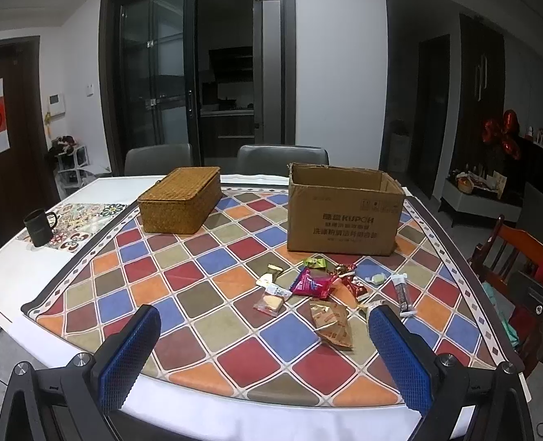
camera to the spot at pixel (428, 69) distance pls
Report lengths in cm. 244.4
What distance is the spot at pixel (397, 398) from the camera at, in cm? 23.5
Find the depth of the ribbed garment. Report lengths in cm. not in frame
